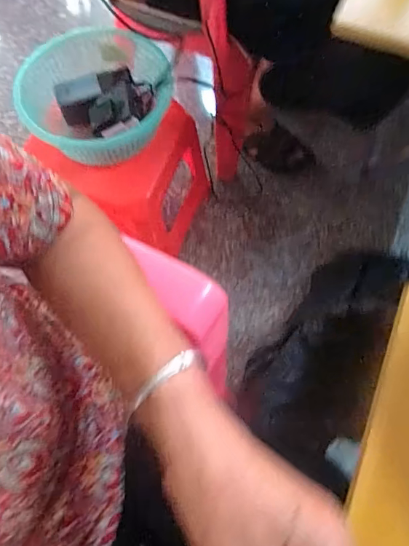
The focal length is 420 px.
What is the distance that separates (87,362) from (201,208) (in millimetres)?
673

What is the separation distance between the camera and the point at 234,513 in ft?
0.57

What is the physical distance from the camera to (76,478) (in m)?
0.32

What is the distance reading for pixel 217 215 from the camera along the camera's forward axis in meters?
0.99

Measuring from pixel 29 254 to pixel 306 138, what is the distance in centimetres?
83.0

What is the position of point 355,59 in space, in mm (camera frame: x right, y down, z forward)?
(279, -395, 772)

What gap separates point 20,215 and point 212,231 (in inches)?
29.36

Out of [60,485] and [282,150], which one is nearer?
[60,485]

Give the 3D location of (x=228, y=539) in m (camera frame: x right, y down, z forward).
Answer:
(0.010, 0.108, 0.169)

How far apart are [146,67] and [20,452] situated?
2.210 ft

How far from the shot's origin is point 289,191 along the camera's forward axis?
98.6 centimetres

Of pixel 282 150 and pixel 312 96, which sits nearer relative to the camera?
pixel 312 96

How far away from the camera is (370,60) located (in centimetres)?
76.9

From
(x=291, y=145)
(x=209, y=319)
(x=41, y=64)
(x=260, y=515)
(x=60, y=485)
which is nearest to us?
(x=260, y=515)

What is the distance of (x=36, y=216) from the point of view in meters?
0.26

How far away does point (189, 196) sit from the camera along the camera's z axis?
1.00m

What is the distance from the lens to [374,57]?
2.510ft

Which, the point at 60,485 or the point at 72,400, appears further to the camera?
the point at 72,400

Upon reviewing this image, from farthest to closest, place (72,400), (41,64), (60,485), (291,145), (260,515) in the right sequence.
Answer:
(291,145) → (41,64) → (72,400) → (60,485) → (260,515)

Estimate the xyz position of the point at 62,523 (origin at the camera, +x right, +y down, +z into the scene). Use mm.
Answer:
(-102, 181, 301)

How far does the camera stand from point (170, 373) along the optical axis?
0.732 feet

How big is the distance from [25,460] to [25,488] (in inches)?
0.82

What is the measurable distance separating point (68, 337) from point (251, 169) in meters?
0.75
